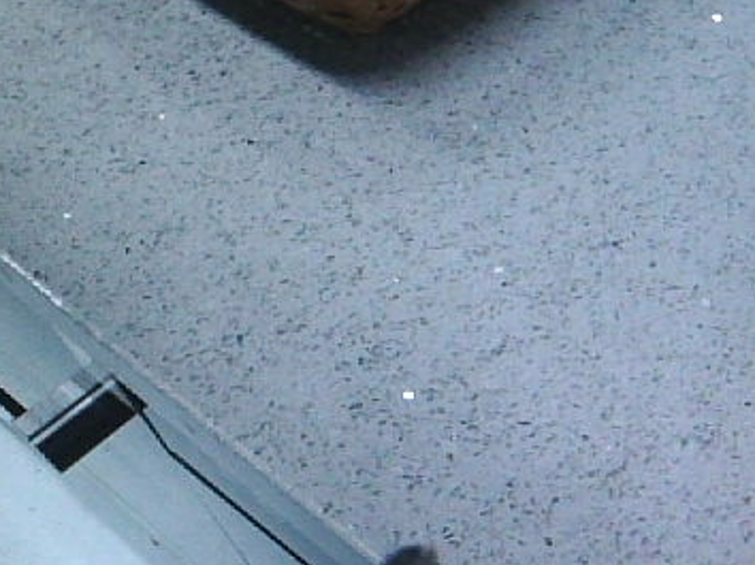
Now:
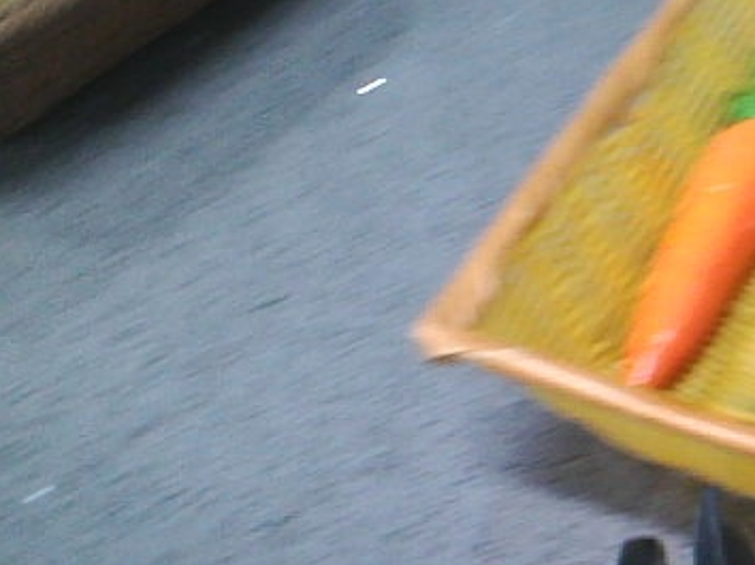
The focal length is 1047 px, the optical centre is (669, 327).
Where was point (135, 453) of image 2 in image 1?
[488, 375]
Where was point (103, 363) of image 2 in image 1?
[463, 277]
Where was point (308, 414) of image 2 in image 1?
[640, 368]
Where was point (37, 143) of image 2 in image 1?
[409, 32]
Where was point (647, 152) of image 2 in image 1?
out of view
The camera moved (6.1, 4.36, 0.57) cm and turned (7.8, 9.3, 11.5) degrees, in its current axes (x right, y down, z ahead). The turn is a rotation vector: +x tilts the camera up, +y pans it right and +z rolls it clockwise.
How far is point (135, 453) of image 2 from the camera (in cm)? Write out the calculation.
Match in image 1: (488, 375)
Lens distortion: small
Without the rotation = (488, 375) rotated by (-7.8, -9.3, -11.5) degrees = (331, 579)
Shift in x = 331 - 135 = 196 px
Pixels from centre = 331 - 669 = -338 px
Depth = (focal length * move right - pixels from centre * move ahead) / shift = (1047 * 6.1 - (-338) * 0.57) / 196 = (6386.7 - (-192.66)) / 196 = 6579.36 / 196 = 33.6 cm
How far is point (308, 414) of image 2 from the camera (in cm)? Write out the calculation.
Match in image 1: (640, 368)
Lens distortion: small
Without the rotation = (640, 368) rotated by (-7.8, -9.3, -11.5) degrees = (491, 536)
Shift in x = 491 - 308 = 183 px
Pixels from centre = 491 - 669 = -178 px
Depth = (focal length * move right - pixels from centre * move ahead) / shift = (1047 * 6.1 - (-178) * 0.57) / 183 = (6386.7 - (-101.46)) / 183 = 6488.16 / 183 = 35.5 cm
